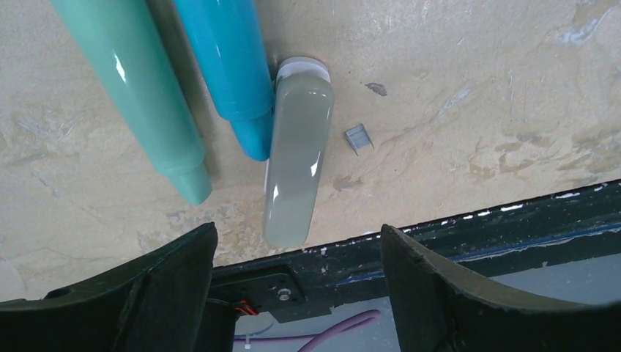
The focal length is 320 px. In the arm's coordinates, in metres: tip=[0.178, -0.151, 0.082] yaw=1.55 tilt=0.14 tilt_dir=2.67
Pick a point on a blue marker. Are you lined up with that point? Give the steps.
Blue marker: pixel (228, 66)
Spot straight below the gripper: (297, 188)
Error right in the picture ≈ -0.029 m
Error up in the picture ≈ 0.061 m
Picture right, in the arm's axes = (cos(yaw), sin(yaw)) = (cos(1.55), sin(1.55)) = (0.021, 1.000)
Picture up, in the arm's axes = (-sin(yaw), cos(yaw)) = (-1.000, 0.021)
Move = error right × picture right + error up × picture up = -0.029 × (0.021, 1.000) + 0.061 × (-1.000, 0.021) = (-0.062, -0.028) m
Target = tip + move = (0.178, -0.151) + (-0.062, -0.028) = (0.116, -0.179) m
Length of the move = √((-0.062)² + (-0.028)²) = 0.068 m
Lined up (within 0.02 m)? 0.068 ≥ 0.02, so no
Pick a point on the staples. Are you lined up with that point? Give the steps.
Staples: pixel (357, 138)
Spot straight below the gripper: (297, 188)
Error right in the picture ≈ 0.041 m
Error up in the picture ≈ -0.002 m
Picture right, in the arm's axes = (cos(yaw), sin(yaw)) = (cos(1.55), sin(1.55)) = (0.021, 1.000)
Picture up, in the arm's axes = (-sin(yaw), cos(yaw)) = (-1.000, 0.021)
Move = error right × picture right + error up × picture up = 0.041 × (0.021, 1.000) + (-0.002) × (-1.000, 0.021) = (0.003, 0.041) m
Target = tip + move = (0.178, -0.151) + (0.003, 0.041) = (0.181, -0.110) m
Length of the move = √(0.003² + 0.041²) = 0.041 m
Lined up (within 0.02 m)? 0.041 ≥ 0.02, so no
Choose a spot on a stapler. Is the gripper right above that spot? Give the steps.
Stapler: pixel (296, 157)
Spot straight below the gripper: (297, 188)
Error right in the picture ≈ 0.001 m
Error up in the picture ≈ 0.018 m
Picture right, in the arm's axes = (cos(yaw), sin(yaw)) = (cos(1.55), sin(1.55)) = (0.021, 1.000)
Picture up, in the arm's axes = (-sin(yaw), cos(yaw)) = (-1.000, 0.021)
Move = error right × picture right + error up × picture up = 0.001 × (0.021, 1.000) + 0.018 × (-1.000, 0.021) = (-0.018, 0.001) m
Target = tip + move = (0.178, -0.151) + (-0.018, 0.001) = (0.160, -0.150) m
Length of the move = √((-0.018)² + 0.001²) = 0.018 m
Lined up (within 0.02 m)? 0.018 < 0.02, so yes
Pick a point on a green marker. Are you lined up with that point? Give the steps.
Green marker: pixel (132, 96)
Spot straight below the gripper: (297, 188)
Error right in the picture ≈ -0.076 m
Error up in the picture ≈ 0.047 m
Picture right, in the arm's axes = (cos(yaw), sin(yaw)) = (cos(1.55), sin(1.55)) = (0.021, 1.000)
Picture up, in the arm's axes = (-sin(yaw), cos(yaw)) = (-1.000, 0.021)
Move = error right × picture right + error up × picture up = -0.076 × (0.021, 1.000) + 0.047 × (-1.000, 0.021) = (-0.049, -0.075) m
Target = tip + move = (0.178, -0.151) + (-0.049, -0.075) = (0.129, -0.226) m
Length of the move = √((-0.049)² + (-0.075)²) = 0.090 m
Lined up (within 0.02 m)? 0.090 ≥ 0.02, so no
